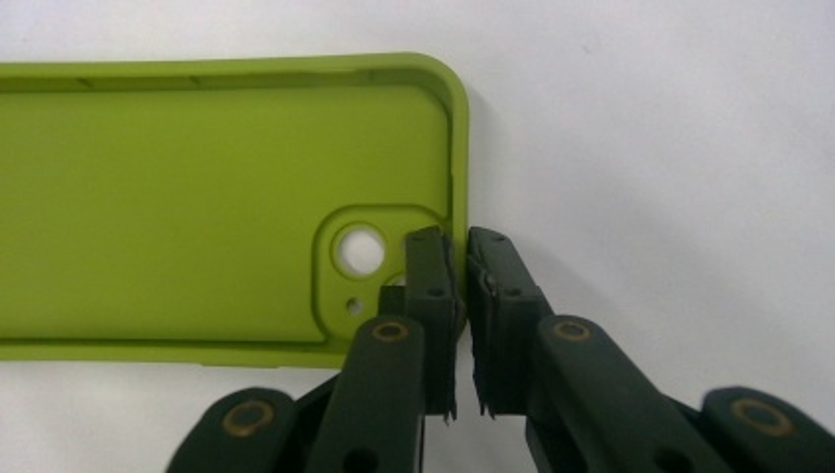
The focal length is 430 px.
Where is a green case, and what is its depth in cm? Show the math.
Pixel: (195, 172)
Edges: (234, 62), (234, 363)
Apparent size = 363 - 62 = 301 px
Actual size: about 6.8 cm
Distance from the camera = focal length * actual size / apparent size = 430 * 6.8 / 301 = 9.7 cm
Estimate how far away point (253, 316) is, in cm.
9.8
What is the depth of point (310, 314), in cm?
9.8
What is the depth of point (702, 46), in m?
0.119
